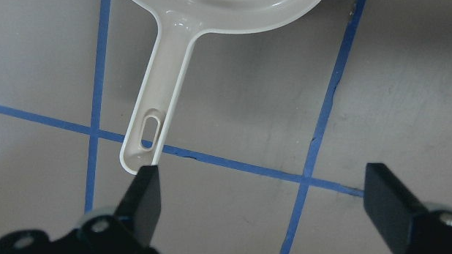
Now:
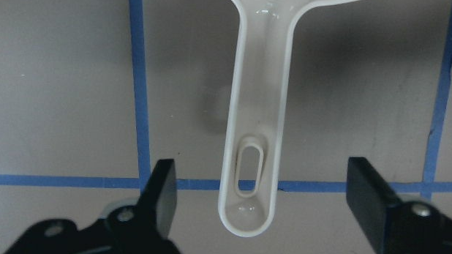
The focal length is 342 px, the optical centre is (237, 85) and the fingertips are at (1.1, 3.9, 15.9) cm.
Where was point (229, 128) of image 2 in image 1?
[137, 101]
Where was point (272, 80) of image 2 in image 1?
[172, 76]
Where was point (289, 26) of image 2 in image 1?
[190, 42]
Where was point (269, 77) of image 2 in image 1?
[171, 74]
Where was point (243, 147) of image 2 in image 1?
[147, 117]
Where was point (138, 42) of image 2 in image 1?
[103, 26]
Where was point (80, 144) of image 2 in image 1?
[51, 93]
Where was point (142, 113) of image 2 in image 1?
[99, 79]
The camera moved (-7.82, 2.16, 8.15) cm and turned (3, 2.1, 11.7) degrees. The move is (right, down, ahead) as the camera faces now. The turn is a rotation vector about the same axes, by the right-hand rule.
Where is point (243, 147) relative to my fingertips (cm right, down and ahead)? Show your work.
In image 1: (147, 117)
Lens distortion: small
With the camera's turn undone = (147, 117) rotated by (-3, -2.1, -11.7) degrees = (143, 155)
Disparity in x = 143 - 243 = -100 px
Pixels from centre = 143 - 237 = -94 px
Depth = (focal length * move right - pixels from centre * move ahead) / disparity = (342 * (-7.82) - (-94) * 8.15) / (-100) = (-2674.44 - (-766.1)) / (-100) = -1908.34 / (-100) = 19.1 cm
Right of the camera = (x - centre x) * depth / focal length = (243 - 237) * 19.1 / 342 = 0.3 cm
Down from the camera = (y - centre y) * depth / focal length = (147 - 85) * 19.1 / 342 = 3.5 cm
From the fingertips = (right, down, depth) - fingertips = (0.3, 3.5, 19.1) - (1.1, 3.9, 15.9) = (-0.8, -0.4, 3.2) cm
Between the fingers? no
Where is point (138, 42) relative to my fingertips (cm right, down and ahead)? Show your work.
In image 1: (103, 26)
Lens distortion: small
With the camera's turn undone = (103, 26) rotated by (-3, -2.1, -11.7) degrees = (82, 73)
Disparity in x = 82 - 138 = -56 px
Pixels from centre = 82 - 237 = -155 px
Depth = (focal length * move right - pixels from centre * move ahead) / disparity = (342 * (-7.82) - (-155) * 8.15) / (-56) = (-2674.44 - (-1263.25)) / (-56) = -1411.19 / (-56) = 25.2 cm
Right of the camera = (x - centre x) * depth / focal length = (138 - 237) * 25.2 / 342 = -7.3 cm
Down from the camera = (y - centre y) * depth / focal length = (42 - 85) * 25.2 / 342 = -3.2 cm
From the fingertips = (right, down, depth) - fingertips = (-7.3, -3.2, 25.2) - (1.1, 3.9, 15.9) = (-8.4, -7.1, 9.3) cm
Between the fingers? no
